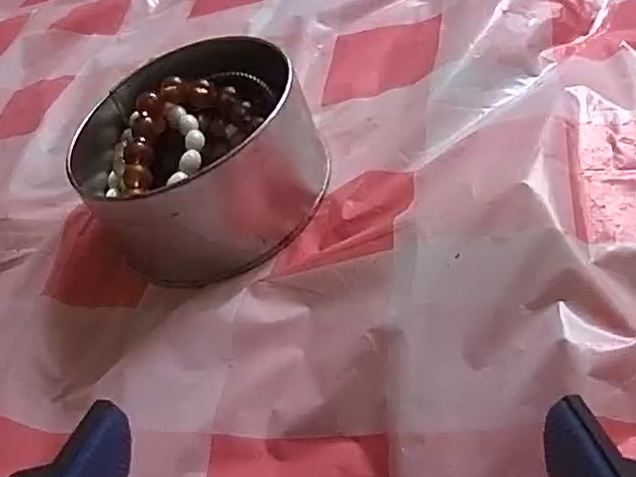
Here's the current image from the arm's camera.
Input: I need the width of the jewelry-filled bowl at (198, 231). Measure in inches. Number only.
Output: 3.4
